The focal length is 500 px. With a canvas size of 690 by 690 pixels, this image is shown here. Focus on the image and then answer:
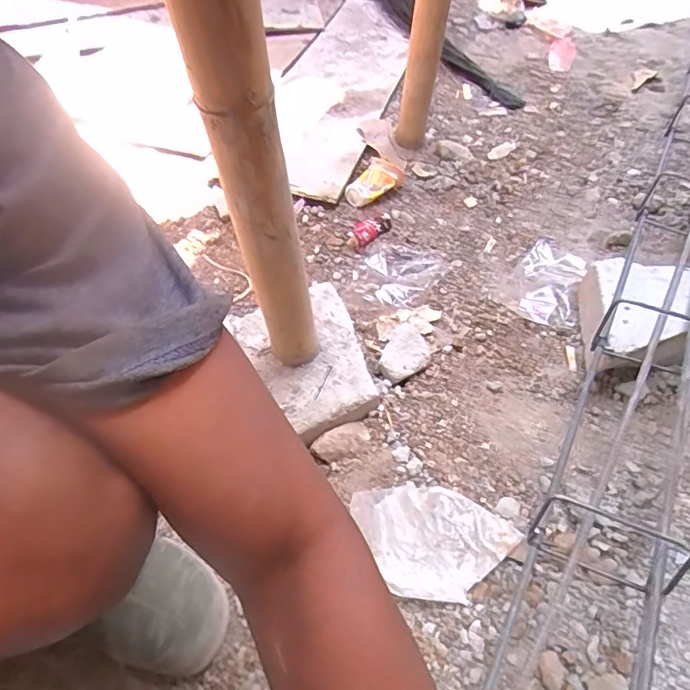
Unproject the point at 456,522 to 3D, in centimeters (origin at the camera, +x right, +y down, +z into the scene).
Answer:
(12.3, 19.4, 54.6)

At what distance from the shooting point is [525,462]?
0.60 metres

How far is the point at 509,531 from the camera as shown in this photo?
537 mm

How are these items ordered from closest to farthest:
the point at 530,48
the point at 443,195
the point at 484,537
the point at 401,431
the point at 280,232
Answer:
the point at 280,232
the point at 484,537
the point at 401,431
the point at 443,195
the point at 530,48

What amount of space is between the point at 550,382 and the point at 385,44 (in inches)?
34.01

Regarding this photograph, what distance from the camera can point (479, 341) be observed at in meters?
0.70

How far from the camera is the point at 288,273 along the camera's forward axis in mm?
493

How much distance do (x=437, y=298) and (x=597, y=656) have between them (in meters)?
0.47

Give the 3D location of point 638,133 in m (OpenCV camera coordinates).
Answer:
(0.548, -0.393, 0.930)

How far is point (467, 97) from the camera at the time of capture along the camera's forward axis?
3.398ft

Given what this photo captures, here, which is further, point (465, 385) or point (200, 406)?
point (465, 385)

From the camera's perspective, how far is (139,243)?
19.6 centimetres

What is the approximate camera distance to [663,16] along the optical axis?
1.17 metres

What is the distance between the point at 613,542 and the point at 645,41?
3.447 feet

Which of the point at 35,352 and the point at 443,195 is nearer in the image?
the point at 35,352

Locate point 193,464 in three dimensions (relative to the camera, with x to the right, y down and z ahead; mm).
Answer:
(-57, 45, 186)

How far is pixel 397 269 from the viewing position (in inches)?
30.64

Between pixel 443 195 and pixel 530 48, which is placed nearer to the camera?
pixel 443 195

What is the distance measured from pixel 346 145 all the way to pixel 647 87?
0.63 m

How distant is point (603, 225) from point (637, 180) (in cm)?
11.7

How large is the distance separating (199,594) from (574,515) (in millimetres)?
406

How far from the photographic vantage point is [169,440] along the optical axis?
0.18 m

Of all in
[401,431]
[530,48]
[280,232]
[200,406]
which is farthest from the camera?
[530,48]
